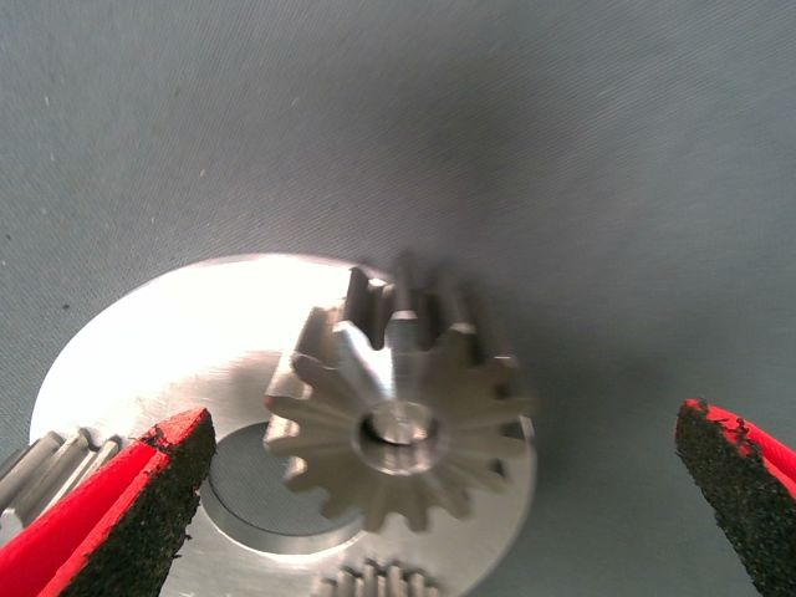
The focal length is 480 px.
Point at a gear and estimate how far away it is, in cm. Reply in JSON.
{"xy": [396, 429], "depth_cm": 9.3}
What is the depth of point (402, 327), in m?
0.081
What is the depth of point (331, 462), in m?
0.090
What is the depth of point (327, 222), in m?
0.111
